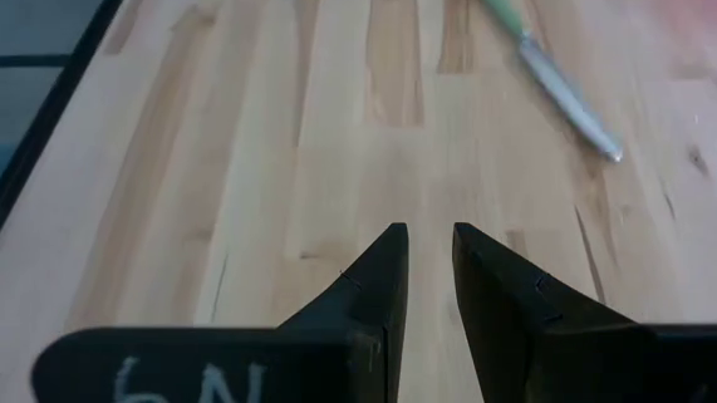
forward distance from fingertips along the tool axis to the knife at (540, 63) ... 223 millimetres.
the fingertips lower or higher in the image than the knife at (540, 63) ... Lower.
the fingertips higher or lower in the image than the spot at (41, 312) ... Higher.
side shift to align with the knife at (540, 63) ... 98 millimetres to the right.
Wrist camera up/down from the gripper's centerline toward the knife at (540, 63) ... Up.
